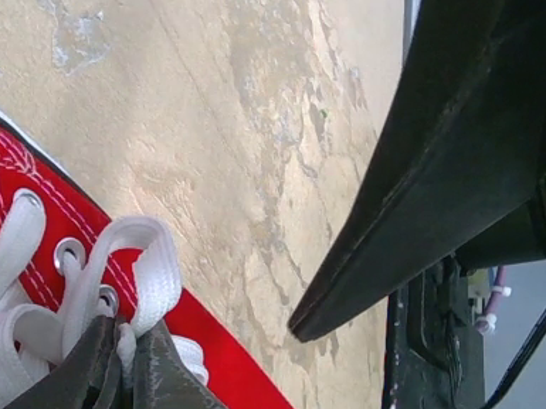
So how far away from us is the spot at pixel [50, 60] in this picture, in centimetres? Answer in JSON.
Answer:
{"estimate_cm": 20.2}
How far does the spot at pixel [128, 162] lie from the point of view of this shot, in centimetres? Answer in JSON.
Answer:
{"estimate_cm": 22.3}
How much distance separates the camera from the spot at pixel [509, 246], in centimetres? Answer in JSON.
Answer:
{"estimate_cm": 41.1}
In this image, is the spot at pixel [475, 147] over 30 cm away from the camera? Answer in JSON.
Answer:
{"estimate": false}
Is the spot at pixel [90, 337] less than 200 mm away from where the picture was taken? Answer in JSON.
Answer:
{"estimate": true}
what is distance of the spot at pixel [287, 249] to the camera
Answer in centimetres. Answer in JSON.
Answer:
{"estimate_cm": 30.0}
